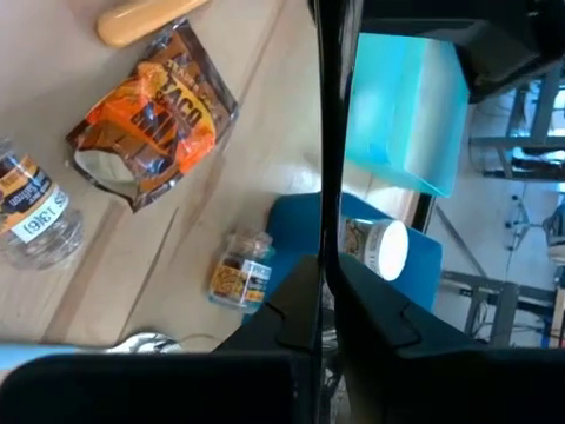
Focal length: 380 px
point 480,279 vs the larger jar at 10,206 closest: the larger jar at 10,206
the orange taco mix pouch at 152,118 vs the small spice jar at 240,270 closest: the orange taco mix pouch
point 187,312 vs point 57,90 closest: point 57,90
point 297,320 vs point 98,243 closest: point 297,320
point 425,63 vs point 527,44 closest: point 527,44
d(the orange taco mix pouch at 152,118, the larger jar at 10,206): 9 cm
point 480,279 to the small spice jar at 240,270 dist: 314 cm
